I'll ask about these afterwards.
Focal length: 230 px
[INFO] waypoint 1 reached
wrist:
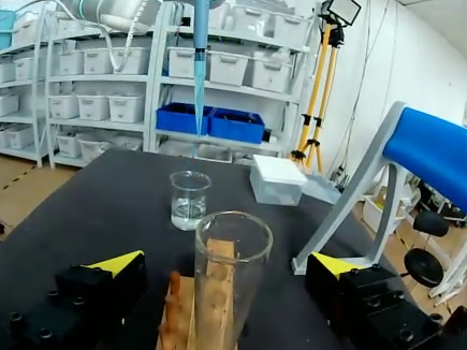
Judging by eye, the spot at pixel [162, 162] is 2 ft from the camera.
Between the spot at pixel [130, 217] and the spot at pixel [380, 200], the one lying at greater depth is the spot at pixel [380, 200].
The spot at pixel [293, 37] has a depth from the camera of 5 ft.
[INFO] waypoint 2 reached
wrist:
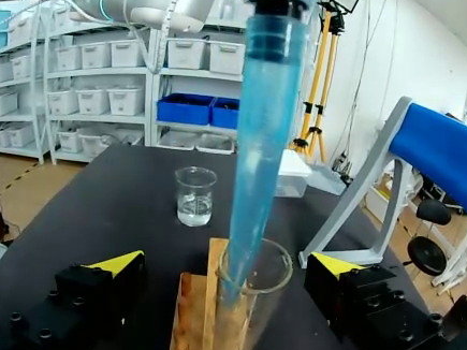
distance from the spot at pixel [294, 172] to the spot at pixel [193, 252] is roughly 1 ft
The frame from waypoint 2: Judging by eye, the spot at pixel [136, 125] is 7 ft from the camera.
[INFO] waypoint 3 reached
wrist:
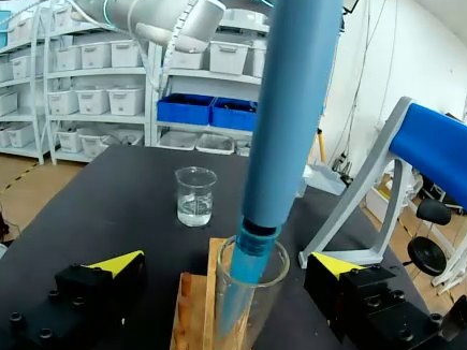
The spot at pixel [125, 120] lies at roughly 6 ft from the camera.
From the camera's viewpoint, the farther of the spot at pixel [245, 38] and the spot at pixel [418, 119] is the spot at pixel [245, 38].
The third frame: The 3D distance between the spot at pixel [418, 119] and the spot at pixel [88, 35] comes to 9 ft.
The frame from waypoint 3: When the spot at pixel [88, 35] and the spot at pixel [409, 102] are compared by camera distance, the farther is the spot at pixel [88, 35].
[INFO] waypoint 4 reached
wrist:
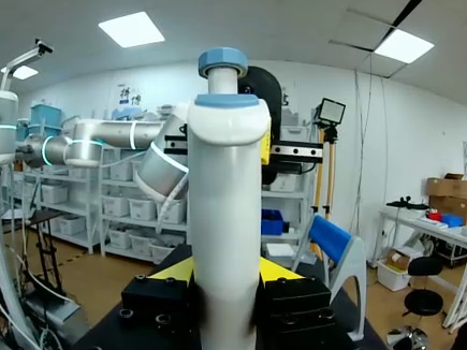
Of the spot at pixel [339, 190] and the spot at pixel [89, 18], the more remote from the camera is the spot at pixel [339, 190].
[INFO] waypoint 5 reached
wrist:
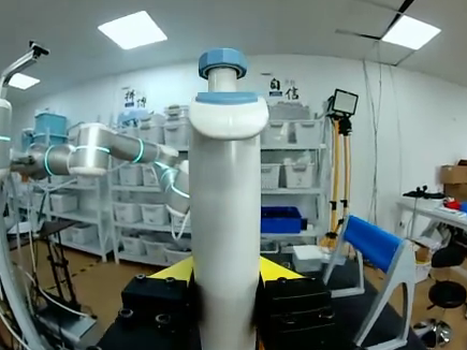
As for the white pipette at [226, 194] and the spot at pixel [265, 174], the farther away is the spot at pixel [265, 174].
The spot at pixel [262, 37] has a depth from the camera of 7 ft.
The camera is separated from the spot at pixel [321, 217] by 8 ft.
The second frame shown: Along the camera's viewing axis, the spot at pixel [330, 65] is 5 ft out.
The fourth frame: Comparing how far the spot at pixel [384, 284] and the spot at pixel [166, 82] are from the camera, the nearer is the spot at pixel [384, 284].
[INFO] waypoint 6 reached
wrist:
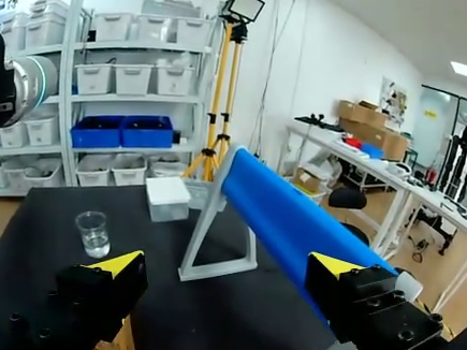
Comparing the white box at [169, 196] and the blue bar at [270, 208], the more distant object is the white box.
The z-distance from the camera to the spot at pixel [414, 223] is 7 ft.
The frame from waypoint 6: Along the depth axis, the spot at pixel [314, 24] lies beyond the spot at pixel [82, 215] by 6 ft.
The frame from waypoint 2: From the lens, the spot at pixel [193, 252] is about 1 ft away.
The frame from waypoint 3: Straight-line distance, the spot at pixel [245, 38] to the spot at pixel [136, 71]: 3 ft.
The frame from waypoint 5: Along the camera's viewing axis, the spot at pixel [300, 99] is 8 ft out.
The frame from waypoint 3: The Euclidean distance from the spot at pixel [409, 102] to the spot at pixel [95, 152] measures 7 ft.
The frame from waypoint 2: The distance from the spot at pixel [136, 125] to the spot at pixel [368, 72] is 8 ft.
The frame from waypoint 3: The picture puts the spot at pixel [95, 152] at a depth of 6 ft.
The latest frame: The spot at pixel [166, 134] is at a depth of 6 ft.
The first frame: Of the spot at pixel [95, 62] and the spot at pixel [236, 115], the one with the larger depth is the spot at pixel [236, 115].
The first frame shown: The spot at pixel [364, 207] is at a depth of 7 ft.
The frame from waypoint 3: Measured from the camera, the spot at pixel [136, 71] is 5 ft away.
